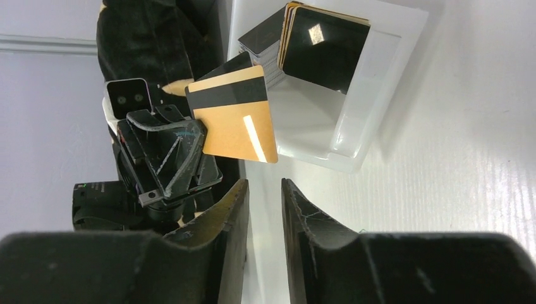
Question: Am I, at my fingertips, closer than 8 cm to the white plastic tray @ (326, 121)? Write 1 for yes and 0 for no.
Answer: 0

